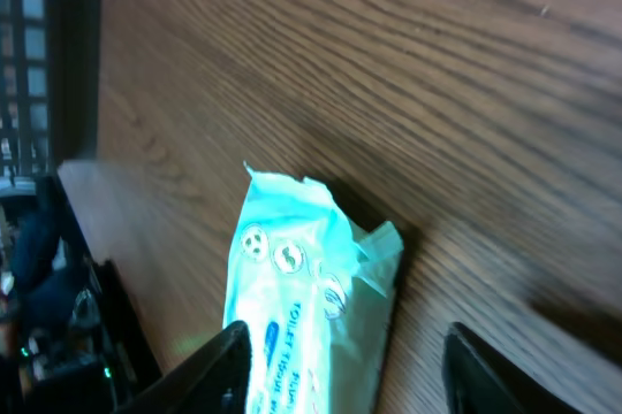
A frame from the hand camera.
(1) Give the straight-line distance between the teal wipes packet at 311,266 and the tool tip.
Solution: 37 mm
